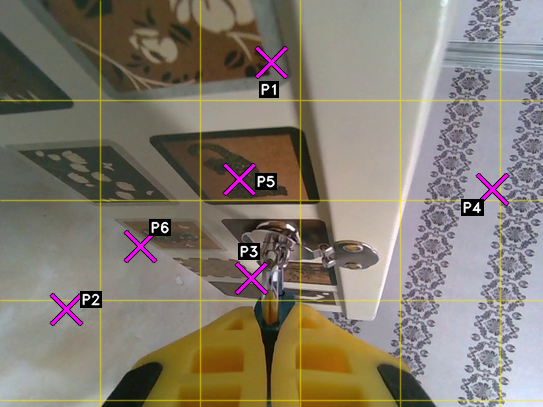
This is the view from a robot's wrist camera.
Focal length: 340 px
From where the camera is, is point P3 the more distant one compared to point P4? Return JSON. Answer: {"result": false}
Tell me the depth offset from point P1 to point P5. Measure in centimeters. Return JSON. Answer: {"result_cm": 3.1}
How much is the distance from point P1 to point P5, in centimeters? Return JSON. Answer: {"result_cm": 3.6}
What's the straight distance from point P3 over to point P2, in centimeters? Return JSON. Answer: {"result_cm": 8.4}
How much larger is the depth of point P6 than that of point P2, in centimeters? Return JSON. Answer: {"result_cm": 3.5}
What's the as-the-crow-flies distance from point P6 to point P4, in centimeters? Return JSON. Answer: {"result_cm": 70.9}
